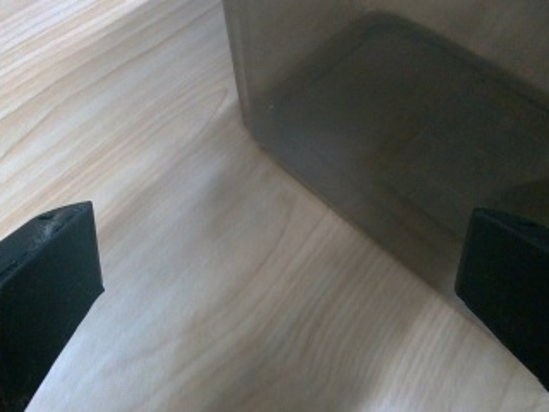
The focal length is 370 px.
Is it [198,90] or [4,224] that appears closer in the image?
[4,224]

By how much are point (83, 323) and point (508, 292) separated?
0.438 feet

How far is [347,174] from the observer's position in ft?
0.56

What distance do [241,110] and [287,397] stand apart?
0.415 feet

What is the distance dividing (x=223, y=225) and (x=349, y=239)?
0.171ft

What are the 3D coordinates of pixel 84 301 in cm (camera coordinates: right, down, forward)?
(-4.2, 2.1, 7.8)

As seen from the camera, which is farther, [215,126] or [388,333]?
[215,126]

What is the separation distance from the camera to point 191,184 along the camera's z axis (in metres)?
0.16

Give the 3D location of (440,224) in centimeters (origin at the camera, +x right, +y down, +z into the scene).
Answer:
(6.9, 0.8, 16.1)

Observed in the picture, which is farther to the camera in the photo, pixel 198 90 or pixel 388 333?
pixel 198 90

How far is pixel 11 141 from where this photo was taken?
165mm

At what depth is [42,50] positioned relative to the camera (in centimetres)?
19.2

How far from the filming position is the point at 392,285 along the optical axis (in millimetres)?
150

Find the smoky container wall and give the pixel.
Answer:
[414,129]

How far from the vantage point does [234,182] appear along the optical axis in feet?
0.54

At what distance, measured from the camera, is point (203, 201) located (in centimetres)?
15.9

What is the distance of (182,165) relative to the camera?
16.6 centimetres

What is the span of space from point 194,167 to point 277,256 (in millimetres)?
55
